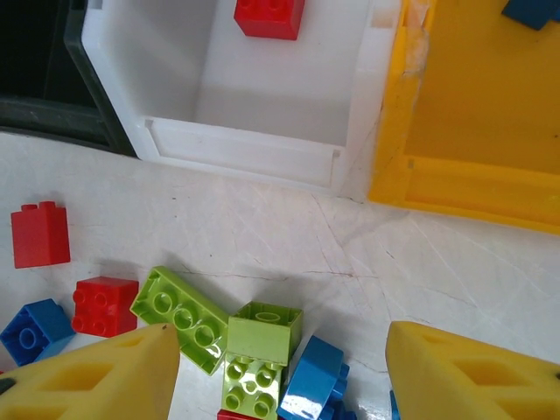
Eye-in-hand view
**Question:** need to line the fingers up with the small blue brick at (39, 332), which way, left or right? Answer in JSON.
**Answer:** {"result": "left"}

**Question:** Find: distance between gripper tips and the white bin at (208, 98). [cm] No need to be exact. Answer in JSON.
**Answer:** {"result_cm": 16}

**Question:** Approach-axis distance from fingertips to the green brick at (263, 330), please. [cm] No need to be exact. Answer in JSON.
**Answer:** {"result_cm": 5}

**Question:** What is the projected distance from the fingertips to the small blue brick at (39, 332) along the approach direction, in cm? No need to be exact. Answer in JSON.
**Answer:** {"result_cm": 9}

